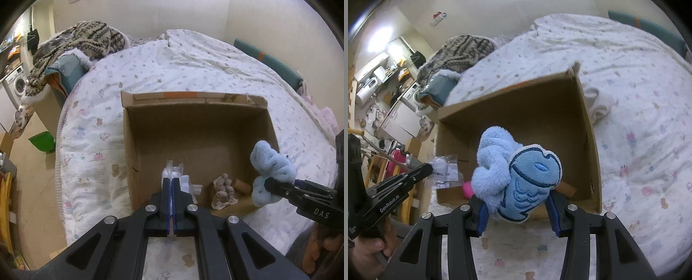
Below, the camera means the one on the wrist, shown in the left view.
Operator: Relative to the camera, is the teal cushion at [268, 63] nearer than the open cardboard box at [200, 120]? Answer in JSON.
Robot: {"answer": false}
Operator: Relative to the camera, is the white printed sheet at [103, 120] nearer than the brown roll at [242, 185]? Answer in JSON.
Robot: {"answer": false}
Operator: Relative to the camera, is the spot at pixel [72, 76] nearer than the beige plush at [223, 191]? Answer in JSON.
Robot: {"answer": false}
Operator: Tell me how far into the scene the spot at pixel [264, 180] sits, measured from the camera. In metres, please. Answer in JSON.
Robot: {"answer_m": 0.139}
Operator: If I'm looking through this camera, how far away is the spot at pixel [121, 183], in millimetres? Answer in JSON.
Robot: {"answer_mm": 258}
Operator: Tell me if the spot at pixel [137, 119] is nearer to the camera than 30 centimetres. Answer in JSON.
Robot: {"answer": true}
